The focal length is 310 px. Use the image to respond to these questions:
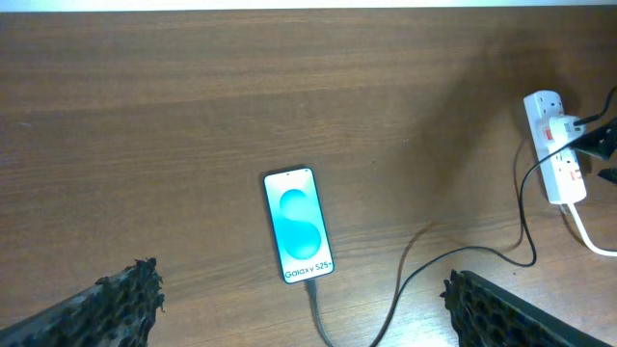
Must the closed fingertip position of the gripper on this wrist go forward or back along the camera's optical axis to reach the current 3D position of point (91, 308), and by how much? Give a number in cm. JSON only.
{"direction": "back", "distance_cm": 2.6}

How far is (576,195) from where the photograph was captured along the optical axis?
0.553 metres

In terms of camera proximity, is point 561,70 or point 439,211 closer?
point 439,211

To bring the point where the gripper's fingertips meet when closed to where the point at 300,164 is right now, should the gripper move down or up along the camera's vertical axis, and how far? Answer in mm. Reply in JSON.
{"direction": "up", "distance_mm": 49}

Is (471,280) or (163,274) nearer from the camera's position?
(471,280)

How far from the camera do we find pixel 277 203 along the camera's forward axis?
17.97 inches

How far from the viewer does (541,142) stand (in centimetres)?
56.6

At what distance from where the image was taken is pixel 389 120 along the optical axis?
531 mm

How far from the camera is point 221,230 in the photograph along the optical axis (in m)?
0.442

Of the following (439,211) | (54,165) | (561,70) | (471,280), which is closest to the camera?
(471,280)

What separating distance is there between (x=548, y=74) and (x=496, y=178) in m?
0.269

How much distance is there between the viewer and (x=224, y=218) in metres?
0.445

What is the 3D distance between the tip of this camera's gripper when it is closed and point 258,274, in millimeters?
369

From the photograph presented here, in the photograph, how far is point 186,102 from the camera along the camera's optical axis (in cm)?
46.3

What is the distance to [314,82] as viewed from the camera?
514 millimetres

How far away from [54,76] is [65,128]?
7.7 centimetres

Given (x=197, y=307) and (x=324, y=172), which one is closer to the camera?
(x=197, y=307)

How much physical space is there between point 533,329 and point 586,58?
2.808 ft

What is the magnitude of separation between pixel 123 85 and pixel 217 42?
152mm

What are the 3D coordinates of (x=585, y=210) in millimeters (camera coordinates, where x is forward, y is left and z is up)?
(585, -523, -68)

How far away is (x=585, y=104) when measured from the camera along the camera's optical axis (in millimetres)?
635

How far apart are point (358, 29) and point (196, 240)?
1.444 feet

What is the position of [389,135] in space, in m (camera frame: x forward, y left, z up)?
(0.526, -0.136, 0.066)

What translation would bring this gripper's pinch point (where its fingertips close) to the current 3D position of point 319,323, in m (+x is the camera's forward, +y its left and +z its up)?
(0.351, -0.016, -0.179)

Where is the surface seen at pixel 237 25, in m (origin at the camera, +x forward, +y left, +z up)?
(0.502, 0.115, 0.240)

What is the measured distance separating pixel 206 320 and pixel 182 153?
0.762 feet

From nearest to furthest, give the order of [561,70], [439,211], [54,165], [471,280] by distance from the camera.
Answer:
[471,280] < [54,165] < [439,211] < [561,70]
